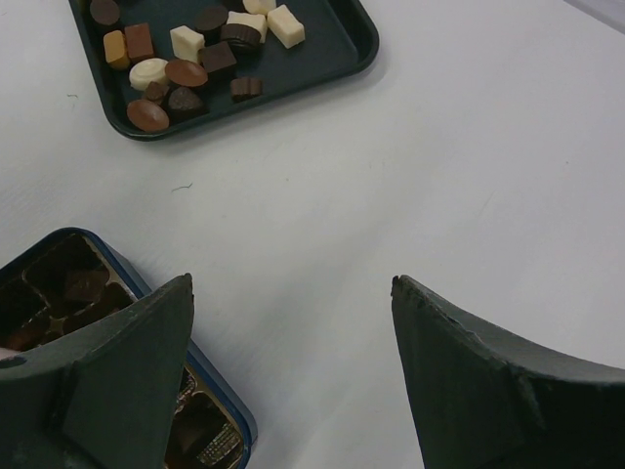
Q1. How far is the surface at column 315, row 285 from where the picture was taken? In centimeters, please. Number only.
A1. 31.3

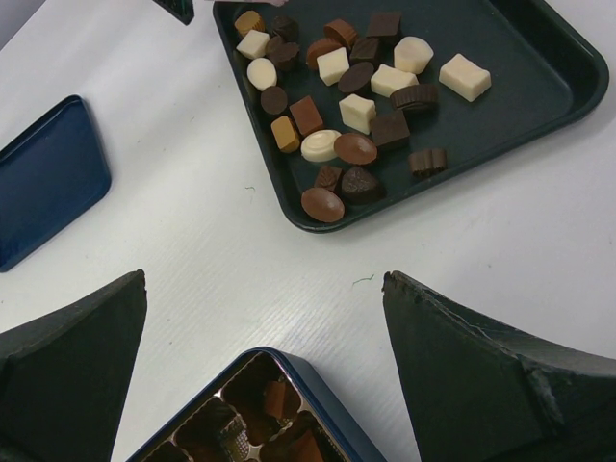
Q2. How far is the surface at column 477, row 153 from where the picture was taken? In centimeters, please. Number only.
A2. 32.1

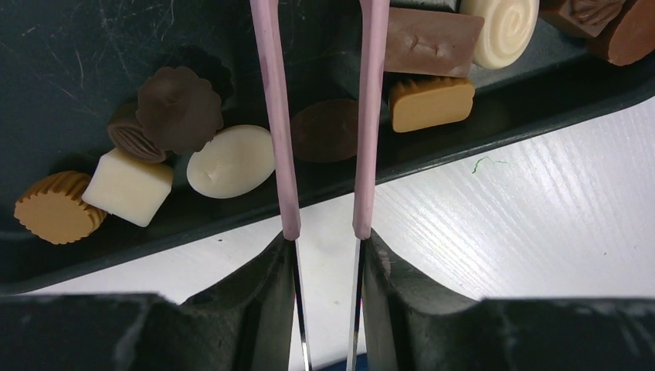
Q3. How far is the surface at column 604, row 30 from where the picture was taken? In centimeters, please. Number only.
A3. 12.1

